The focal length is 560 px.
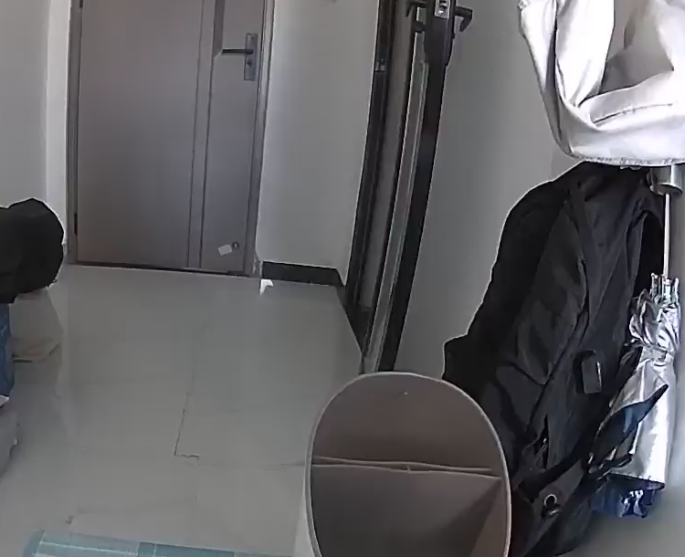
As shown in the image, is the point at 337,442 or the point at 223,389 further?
the point at 223,389

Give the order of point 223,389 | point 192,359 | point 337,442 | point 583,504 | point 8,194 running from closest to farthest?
point 337,442 < point 583,504 < point 223,389 < point 192,359 < point 8,194

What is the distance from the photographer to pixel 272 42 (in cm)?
226.0

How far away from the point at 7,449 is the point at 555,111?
1116 millimetres

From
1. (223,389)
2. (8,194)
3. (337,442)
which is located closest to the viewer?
(337,442)

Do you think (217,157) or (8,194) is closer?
(8,194)

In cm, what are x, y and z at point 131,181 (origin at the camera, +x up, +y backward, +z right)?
(45.9, -235.2, -89.4)

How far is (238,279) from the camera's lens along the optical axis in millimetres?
2488

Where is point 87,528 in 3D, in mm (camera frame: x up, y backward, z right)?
(-444, -865, -454)

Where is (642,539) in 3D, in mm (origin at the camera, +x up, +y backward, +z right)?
(-233, -480, 328)

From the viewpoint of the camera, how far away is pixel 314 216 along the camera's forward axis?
2.51m

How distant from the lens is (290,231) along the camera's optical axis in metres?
2.52

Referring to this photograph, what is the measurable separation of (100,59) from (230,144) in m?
0.68

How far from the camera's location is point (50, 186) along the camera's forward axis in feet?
7.33

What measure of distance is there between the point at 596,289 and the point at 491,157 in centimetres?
57.3

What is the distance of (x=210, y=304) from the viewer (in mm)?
2125

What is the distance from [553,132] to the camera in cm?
49.9

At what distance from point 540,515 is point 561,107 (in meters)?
0.38

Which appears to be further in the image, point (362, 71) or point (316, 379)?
point (362, 71)

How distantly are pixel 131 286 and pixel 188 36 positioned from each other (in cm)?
111.6

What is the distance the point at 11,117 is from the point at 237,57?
0.95 metres

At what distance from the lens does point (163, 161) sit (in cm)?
234.9

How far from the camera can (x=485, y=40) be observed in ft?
3.36
